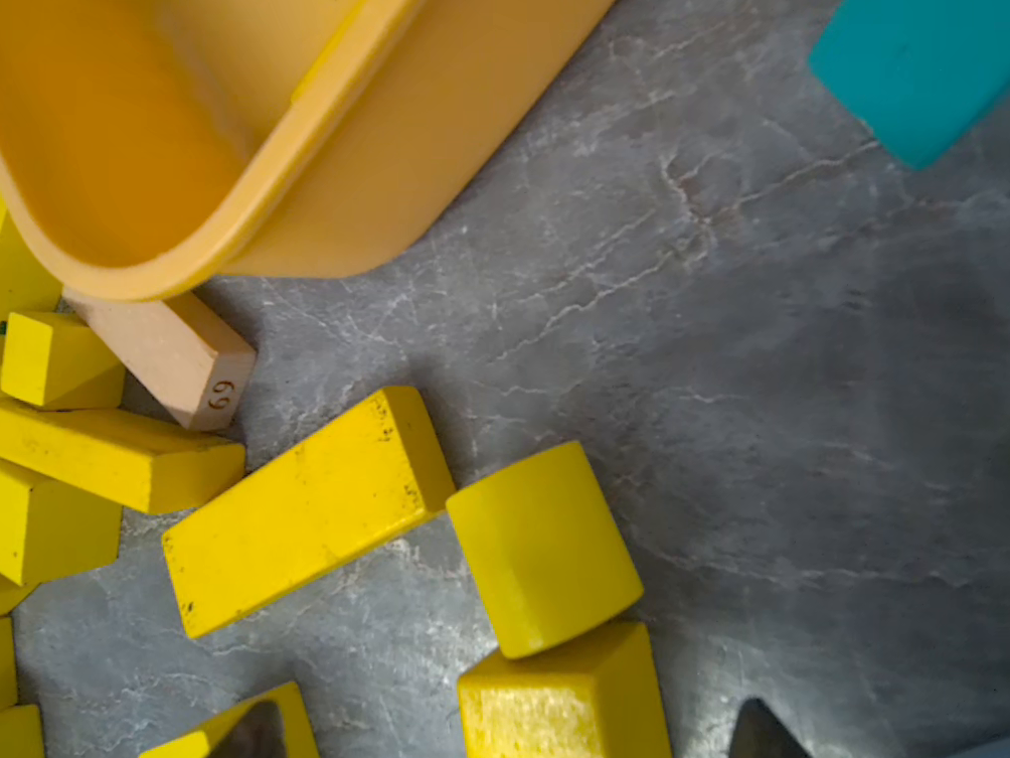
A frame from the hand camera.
**If this photo were rotated 90 degrees counterclockwise, would the yellow block near (357, 487) be above or below the plain tan wooden block near (183, 353)?
[a] above
[b] below**
[a] above

**From the camera's view, which side of the plain tan wooden block near (183, 353) should you push, right or left, to slide it toward the yellow block near (357, 487)?
[a] left
[b] right**
[a] left

